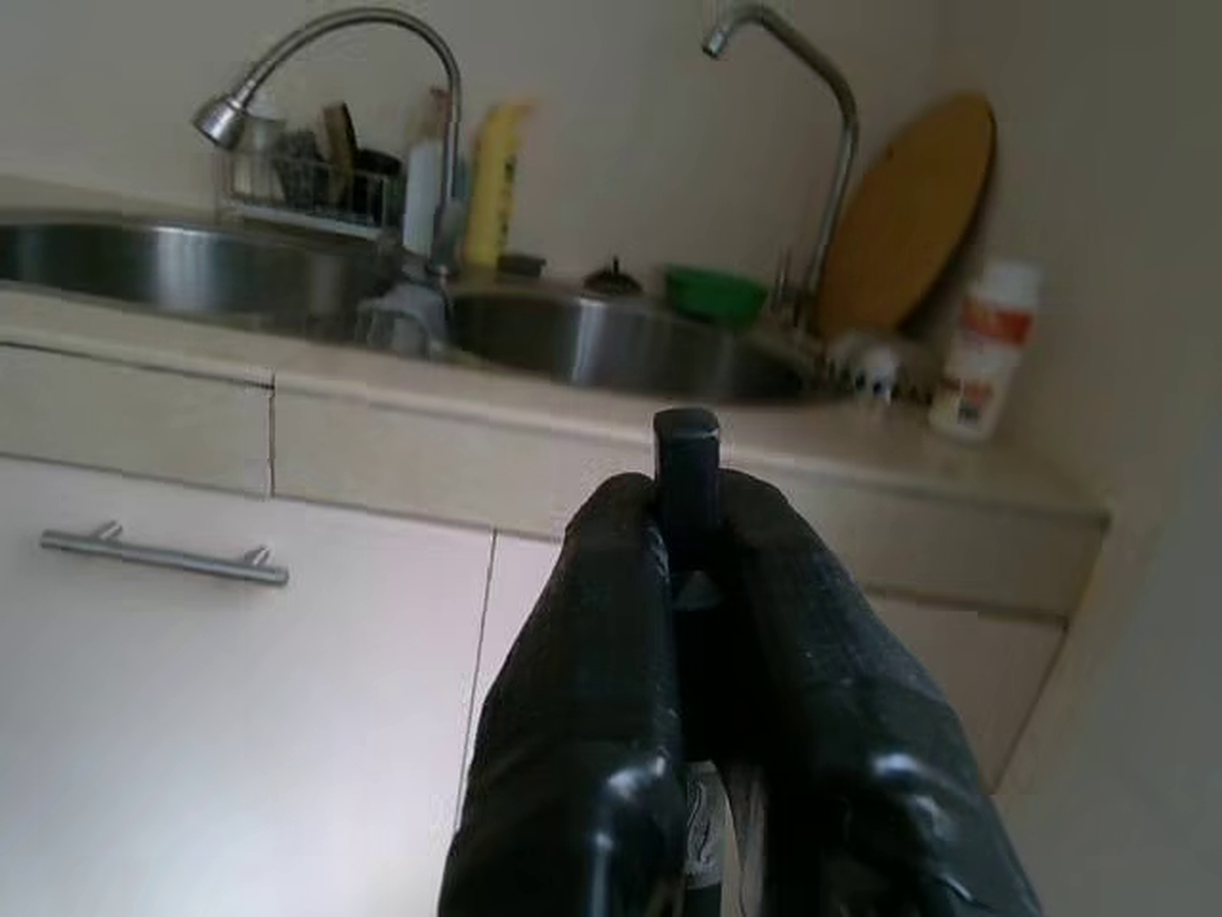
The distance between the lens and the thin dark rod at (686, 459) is 8.1 centimetres.
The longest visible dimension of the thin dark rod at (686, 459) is 1.7 centimetres.
